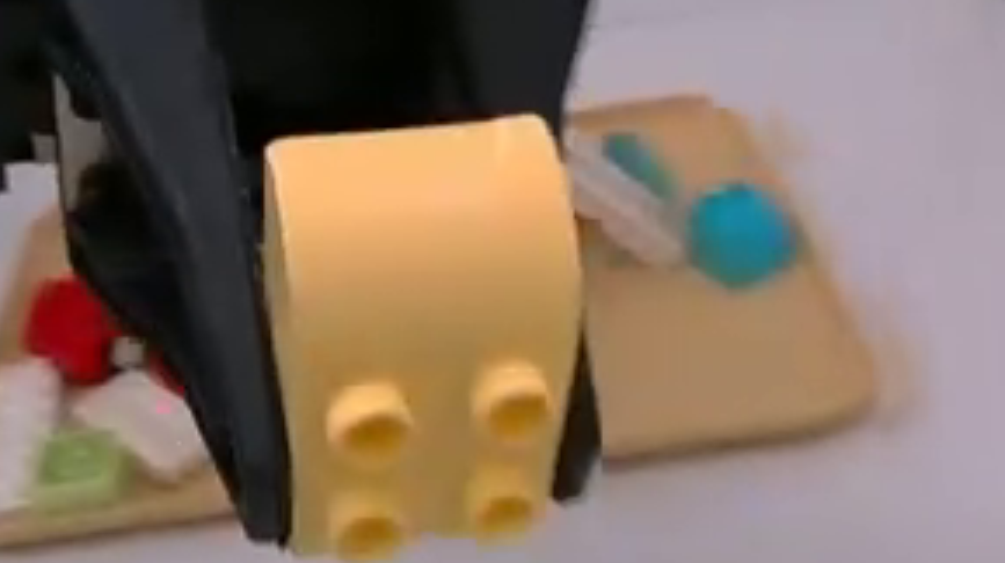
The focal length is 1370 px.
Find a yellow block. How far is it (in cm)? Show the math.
Pixel: (422, 248)
Edge pixels: (410, 131), (445, 533)
Span in pixels = √((445 - 410)² + (533 - 131)²) = 404 px
True span ≈ 4.6 cm
Depth = focal length · true span / span in pixels = 1370 · 4.6 / 404 = 15.6 cm
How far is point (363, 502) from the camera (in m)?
0.150
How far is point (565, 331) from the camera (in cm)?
14.8
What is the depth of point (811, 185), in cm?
66.9
